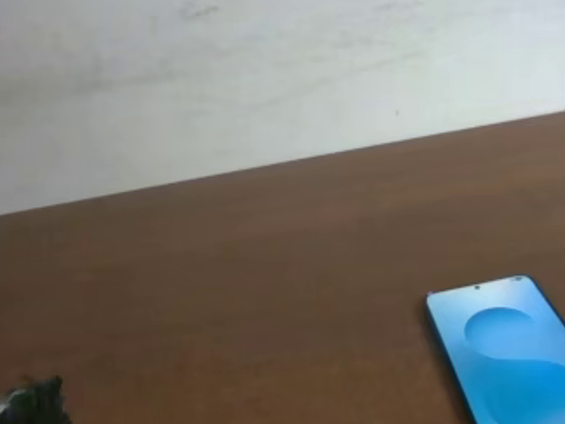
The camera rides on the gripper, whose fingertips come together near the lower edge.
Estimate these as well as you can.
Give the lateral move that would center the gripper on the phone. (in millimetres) Right by 107mm
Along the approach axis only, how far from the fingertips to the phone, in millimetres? 169mm
